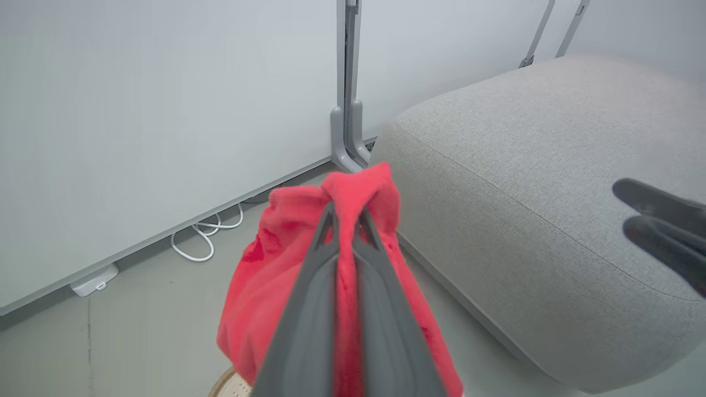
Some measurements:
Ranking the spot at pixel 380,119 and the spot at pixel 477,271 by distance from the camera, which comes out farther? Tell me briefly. Probably the spot at pixel 380,119.
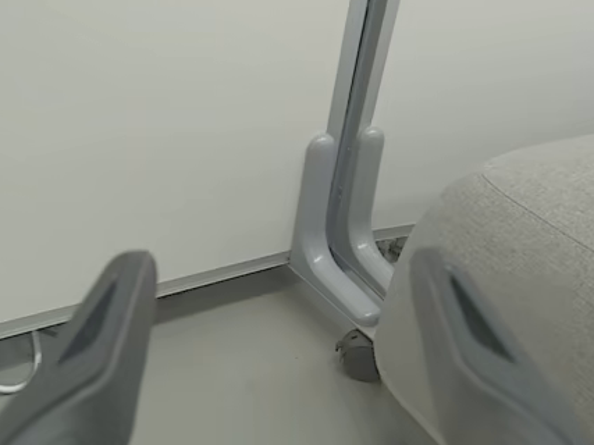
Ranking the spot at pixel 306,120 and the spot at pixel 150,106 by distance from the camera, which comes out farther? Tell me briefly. Probably the spot at pixel 306,120.
